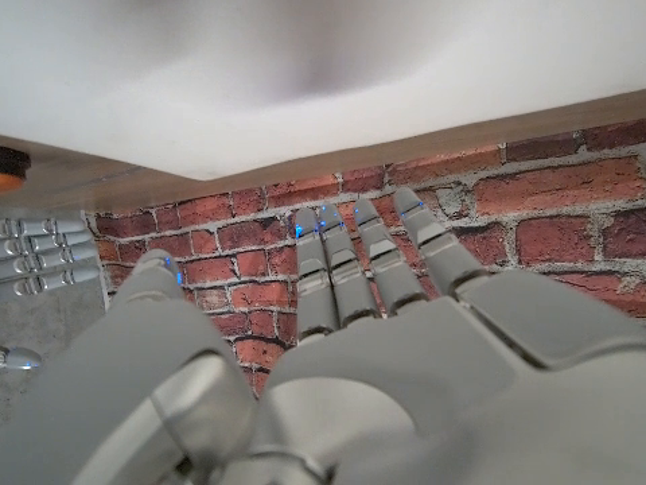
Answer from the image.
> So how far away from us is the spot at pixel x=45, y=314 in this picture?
around 73.3 cm
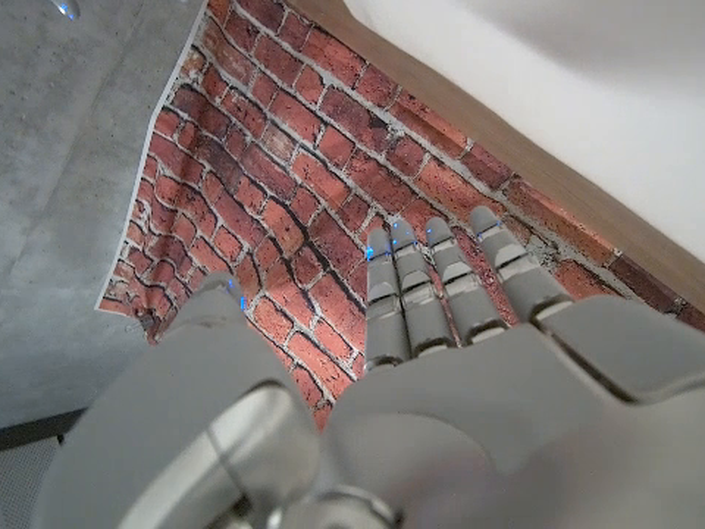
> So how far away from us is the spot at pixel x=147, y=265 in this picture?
around 101.5 cm
